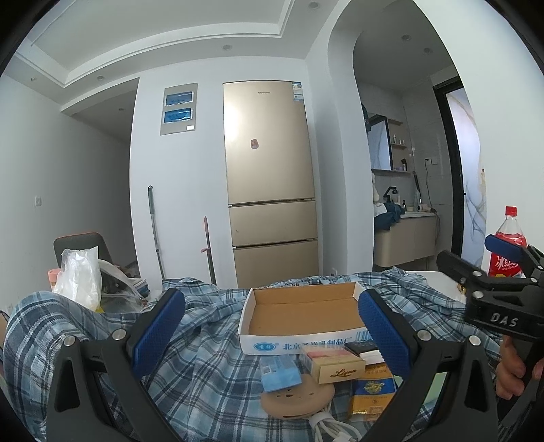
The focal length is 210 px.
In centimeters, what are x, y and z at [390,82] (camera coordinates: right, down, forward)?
(134.9, -168.3, 166.2)

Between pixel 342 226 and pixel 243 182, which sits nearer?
pixel 243 182

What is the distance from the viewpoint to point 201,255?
1.698 meters

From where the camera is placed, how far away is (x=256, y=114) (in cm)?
115.5

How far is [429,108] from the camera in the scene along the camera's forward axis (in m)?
1.479

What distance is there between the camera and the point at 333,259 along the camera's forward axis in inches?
65.86

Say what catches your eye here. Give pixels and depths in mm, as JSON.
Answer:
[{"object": "tan carton", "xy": [337, 369], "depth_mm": 181}, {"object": "crumpled blue-and-white checked cloth", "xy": [204, 367], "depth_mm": 223}]

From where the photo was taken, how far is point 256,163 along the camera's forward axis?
1.192 metres

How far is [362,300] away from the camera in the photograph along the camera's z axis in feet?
0.328

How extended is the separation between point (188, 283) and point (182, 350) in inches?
9.27

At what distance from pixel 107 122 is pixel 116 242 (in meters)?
1.958

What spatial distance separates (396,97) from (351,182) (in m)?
1.623

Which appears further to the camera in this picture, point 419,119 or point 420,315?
point 419,119

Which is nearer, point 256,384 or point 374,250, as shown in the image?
point 256,384

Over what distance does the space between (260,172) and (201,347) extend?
1069 mm

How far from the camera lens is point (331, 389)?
17.0 cm

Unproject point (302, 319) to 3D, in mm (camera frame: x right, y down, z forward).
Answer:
(60, 176, 381)

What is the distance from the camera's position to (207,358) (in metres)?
0.245
